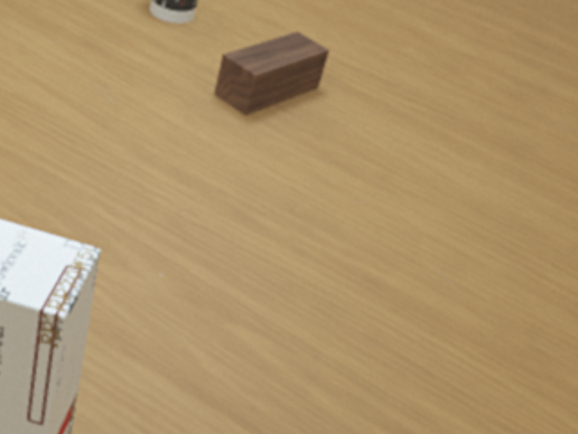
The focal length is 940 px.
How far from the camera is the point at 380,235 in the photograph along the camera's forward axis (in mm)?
853

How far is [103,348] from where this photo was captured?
66.4 cm

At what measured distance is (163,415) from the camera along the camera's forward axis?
24.81 inches

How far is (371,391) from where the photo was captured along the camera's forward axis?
0.695 metres

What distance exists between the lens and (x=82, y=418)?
61.1cm

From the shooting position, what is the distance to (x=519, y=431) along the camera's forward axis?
700 mm

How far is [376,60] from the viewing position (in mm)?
1143

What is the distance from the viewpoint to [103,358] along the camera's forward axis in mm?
656
